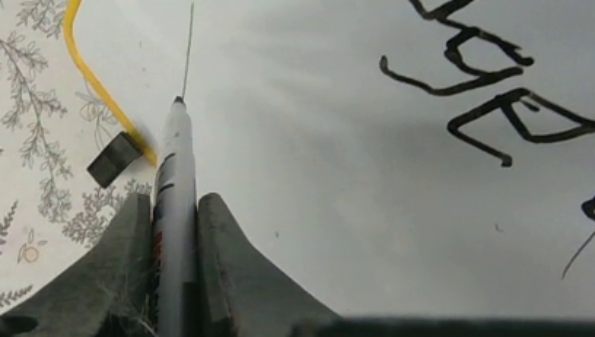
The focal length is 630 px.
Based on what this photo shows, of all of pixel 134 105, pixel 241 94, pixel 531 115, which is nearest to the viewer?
pixel 531 115

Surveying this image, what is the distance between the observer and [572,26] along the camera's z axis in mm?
155

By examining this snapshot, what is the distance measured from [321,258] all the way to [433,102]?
3.39 inches

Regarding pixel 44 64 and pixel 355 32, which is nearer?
pixel 355 32

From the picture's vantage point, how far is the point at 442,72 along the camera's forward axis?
0.584 ft

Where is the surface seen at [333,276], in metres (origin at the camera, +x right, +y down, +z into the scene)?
(0.012, 0.040, 0.247)

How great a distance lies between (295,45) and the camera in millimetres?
201

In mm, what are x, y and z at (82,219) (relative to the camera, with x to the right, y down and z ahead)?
(-108, 26, 305)

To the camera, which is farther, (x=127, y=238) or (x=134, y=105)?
(x=134, y=105)

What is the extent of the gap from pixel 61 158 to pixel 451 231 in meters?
0.194

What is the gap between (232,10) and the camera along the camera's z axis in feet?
0.686

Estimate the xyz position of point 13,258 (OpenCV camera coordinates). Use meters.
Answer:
(-0.144, 0.047, 0.304)

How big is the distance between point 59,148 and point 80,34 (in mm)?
69

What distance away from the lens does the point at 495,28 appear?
0.539 ft

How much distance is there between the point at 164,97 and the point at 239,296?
180 millimetres

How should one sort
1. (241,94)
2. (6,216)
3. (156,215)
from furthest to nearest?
1. (6,216)
2. (241,94)
3. (156,215)

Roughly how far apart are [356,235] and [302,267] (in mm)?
36

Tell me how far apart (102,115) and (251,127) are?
0.109 meters

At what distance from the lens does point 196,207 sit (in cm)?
13.8

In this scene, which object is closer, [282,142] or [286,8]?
[286,8]

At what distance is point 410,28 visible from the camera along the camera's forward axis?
17.7 cm

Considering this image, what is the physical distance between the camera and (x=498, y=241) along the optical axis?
19.5cm

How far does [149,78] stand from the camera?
9.97 inches
